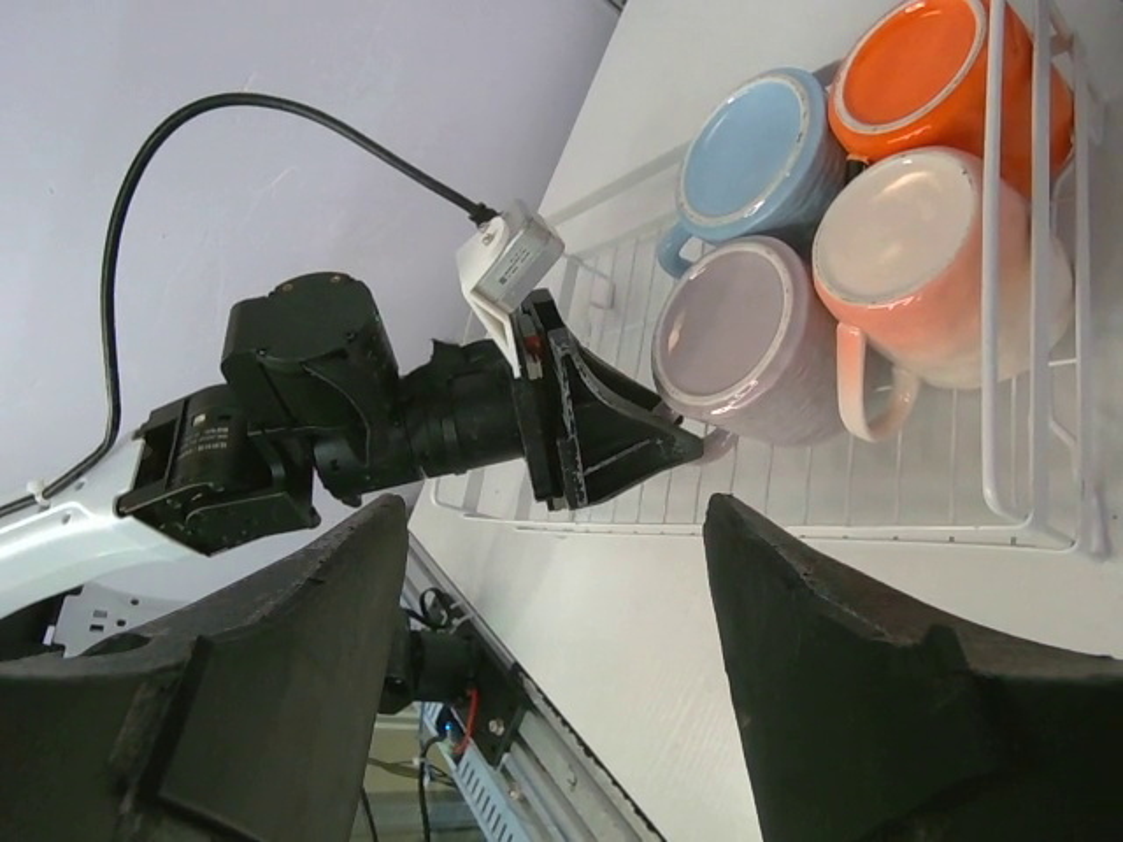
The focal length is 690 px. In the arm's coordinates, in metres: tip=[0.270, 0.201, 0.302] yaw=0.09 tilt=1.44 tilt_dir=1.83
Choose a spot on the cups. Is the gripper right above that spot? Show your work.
Cups: pixel (746, 335)
Going straight down, the gripper lands at: (1048, 632)
Error right in the picture ≈ -0.055 m
Error up in the picture ≈ 0.139 m
Picture right, in the arm's axes = (cos(yaw), sin(yaw)) = (cos(0.09), sin(0.09)) = (0.996, 0.090)
Picture up, in the arm's axes = (-sin(yaw), cos(yaw)) = (-0.090, 0.996)
Move = error right × picture right + error up × picture up = -0.055 × (0.996, 0.090) + 0.139 × (-0.090, 0.996) = (-0.067, 0.133) m
Goal = tip + move = (0.270, 0.201) + (-0.067, 0.133) = (0.203, 0.334) m
Distance to move = √((-0.067)² + 0.133²) = 0.149 m
Lined up (within 0.02 m)? 0.149 ≥ 0.02, so no
